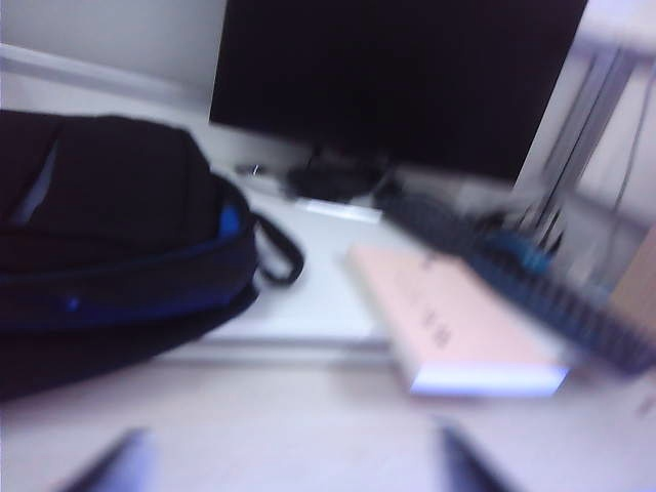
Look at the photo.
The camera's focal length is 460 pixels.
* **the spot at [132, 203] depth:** 41 cm
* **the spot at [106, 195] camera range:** 41 cm
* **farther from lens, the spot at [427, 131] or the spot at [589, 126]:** the spot at [589, 126]
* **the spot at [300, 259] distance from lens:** 49 cm
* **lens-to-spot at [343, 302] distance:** 48 cm
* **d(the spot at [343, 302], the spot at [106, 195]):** 24 cm
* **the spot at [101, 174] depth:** 43 cm
